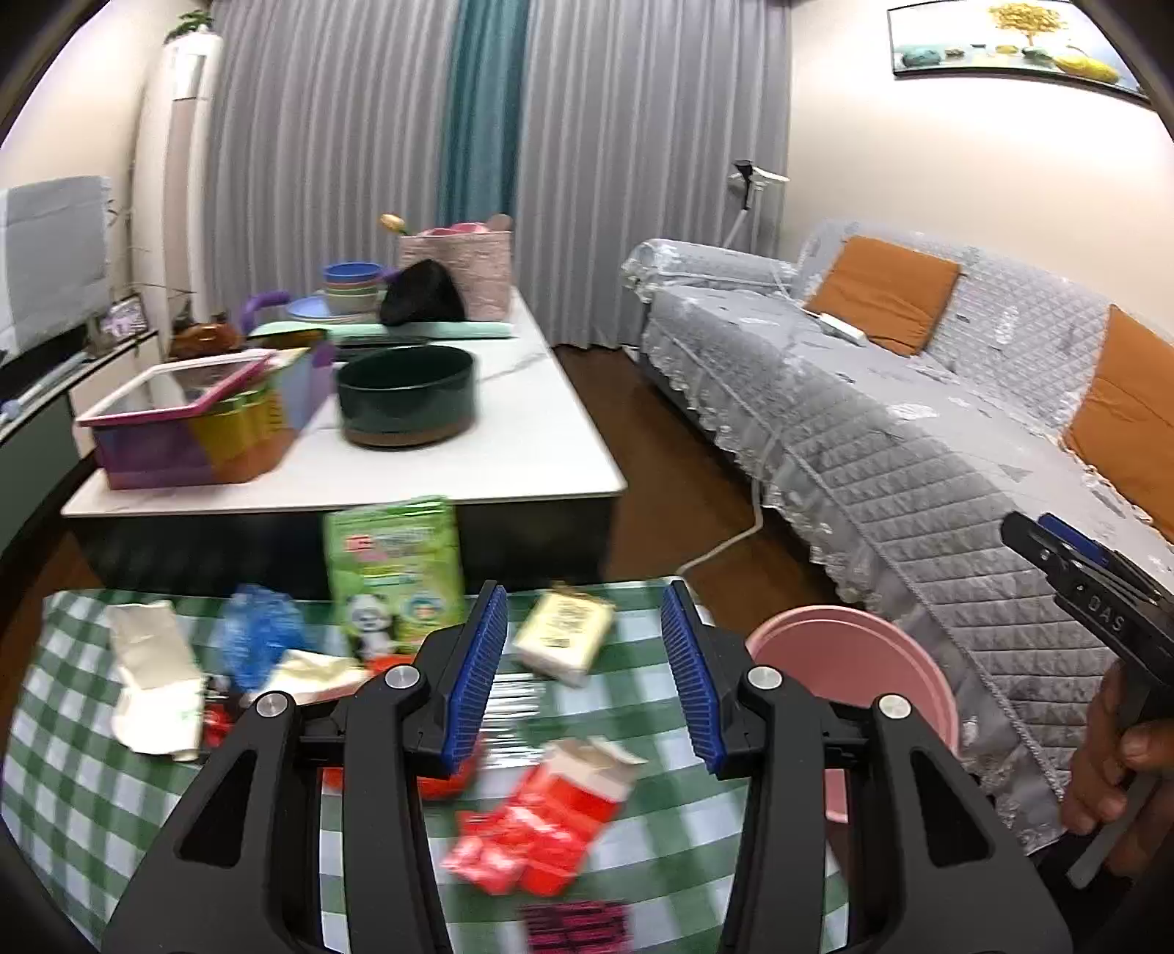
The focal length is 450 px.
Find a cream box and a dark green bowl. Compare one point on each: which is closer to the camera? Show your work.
Cream box: pixel (566, 643), depth ≈ 30.5 cm
Dark green bowl: pixel (408, 397), depth ≈ 35.0 cm
Compare the depths: 30.5 < 35.0
Closer: cream box
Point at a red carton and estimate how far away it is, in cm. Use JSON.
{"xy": [544, 830], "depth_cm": 19.6}
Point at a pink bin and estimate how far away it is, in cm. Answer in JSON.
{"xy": [844, 624], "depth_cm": 41.8}
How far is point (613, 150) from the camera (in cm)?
169.6
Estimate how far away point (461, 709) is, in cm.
7.4
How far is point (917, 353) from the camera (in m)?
1.04
